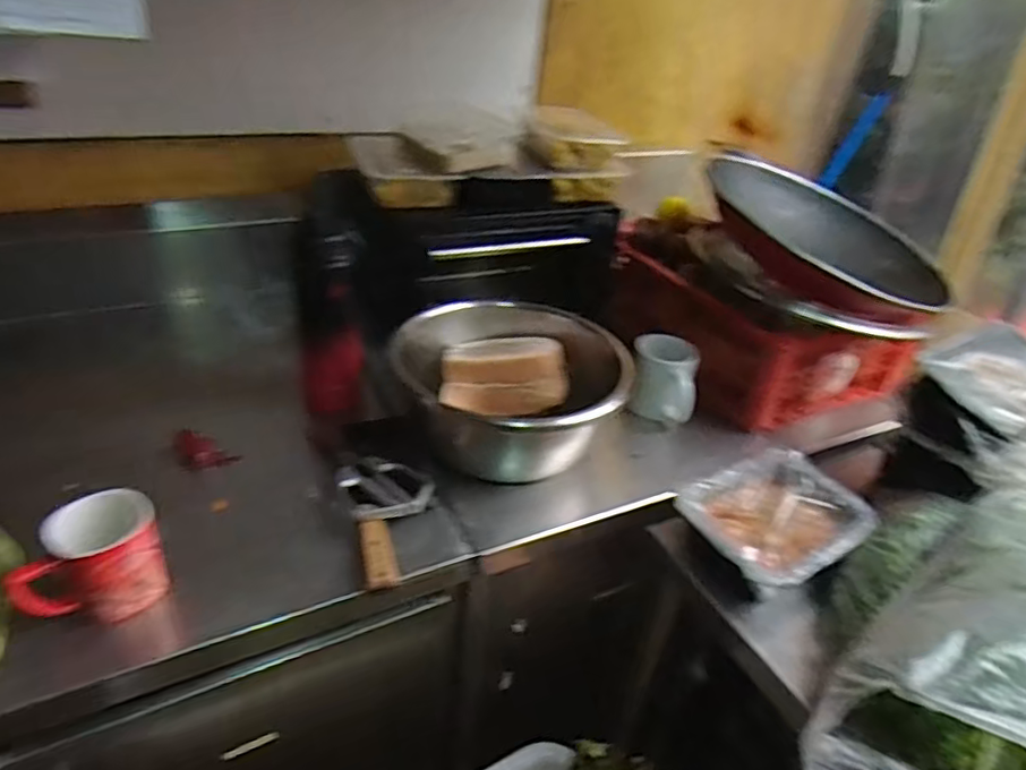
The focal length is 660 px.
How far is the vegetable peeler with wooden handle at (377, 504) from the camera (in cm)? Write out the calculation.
Edges: (374, 456), (374, 589)
Real size ≈ 14.2 cm
Apparent size = 589 − 456 = 133 px
Depth = focal length × real size ÷ apparent size = 660 × 14.2 ÷ 133 = 70.5 cm
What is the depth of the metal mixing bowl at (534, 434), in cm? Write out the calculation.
Edges: (390, 366), (635, 366)
Real size ≈ 32.0 cm
Apparent size = 635 − 390 = 245 px
Depth = focal length × real size ÷ apparent size = 660 × 32.0 ÷ 245 = 86.2 cm
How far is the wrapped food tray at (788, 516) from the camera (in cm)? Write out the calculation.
Edges: (675, 499), (876, 523)
Real size ≈ 22.5 cm
Apparent size = √((876 − 675)² + (523 − 499)²) = 202 px
Depth = focal length × real size ÷ apparent size = 660 × 22.5 ÷ 202 = 73.5 cm
